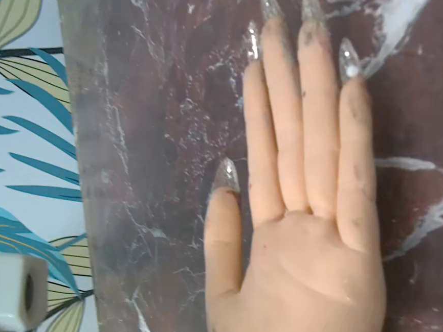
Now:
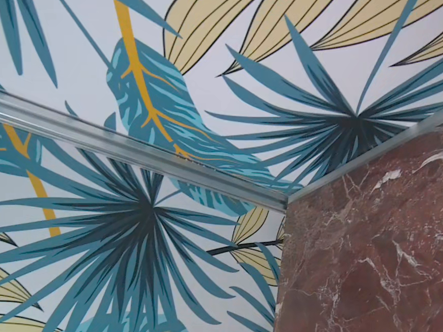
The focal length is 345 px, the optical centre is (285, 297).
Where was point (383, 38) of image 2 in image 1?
out of view
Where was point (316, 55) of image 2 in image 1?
out of view
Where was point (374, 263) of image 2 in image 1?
out of view
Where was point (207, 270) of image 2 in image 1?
out of view
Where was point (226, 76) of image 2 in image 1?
out of view
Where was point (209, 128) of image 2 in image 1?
out of view
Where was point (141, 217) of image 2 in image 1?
out of view
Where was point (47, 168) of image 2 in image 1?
out of view
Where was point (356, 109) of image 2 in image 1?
out of view
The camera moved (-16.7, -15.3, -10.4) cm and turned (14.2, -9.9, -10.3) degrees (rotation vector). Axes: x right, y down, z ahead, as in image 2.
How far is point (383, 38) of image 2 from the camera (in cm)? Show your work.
Same point in image 1: out of view, so can't triangulate
Depth by eye ≈ 35.9 cm
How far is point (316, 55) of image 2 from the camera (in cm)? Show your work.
Same point in image 1: out of view, so can't triangulate
Depth by eye ≈ 39.2 cm
